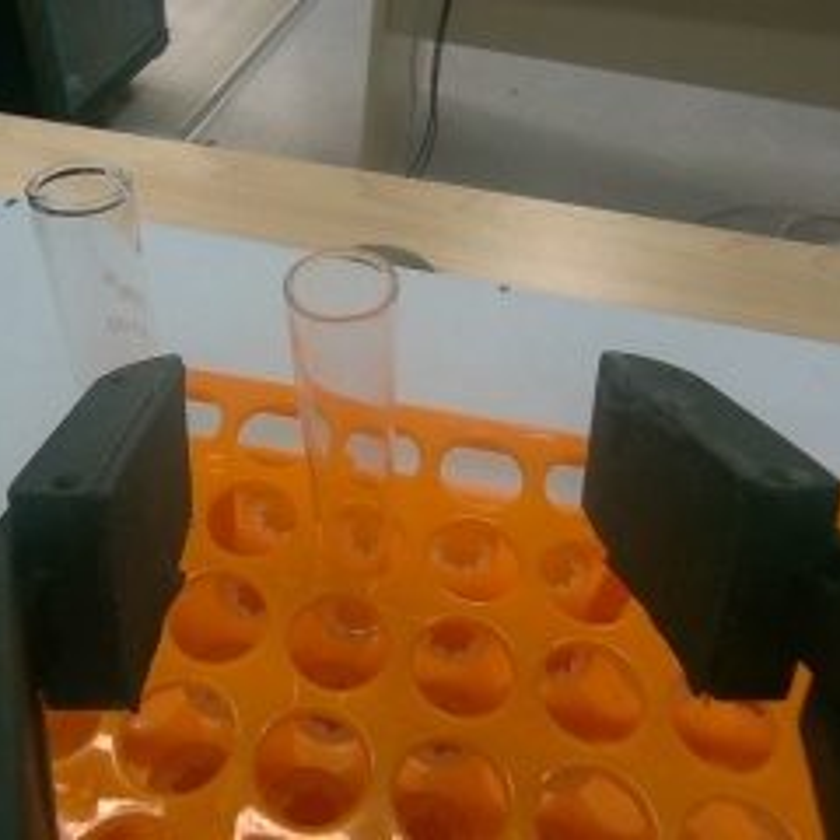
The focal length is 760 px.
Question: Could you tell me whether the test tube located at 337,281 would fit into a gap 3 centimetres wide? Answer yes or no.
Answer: yes

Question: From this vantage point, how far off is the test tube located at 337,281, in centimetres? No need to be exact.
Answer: 10 centimetres

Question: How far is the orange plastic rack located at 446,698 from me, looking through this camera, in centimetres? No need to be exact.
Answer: 13 centimetres

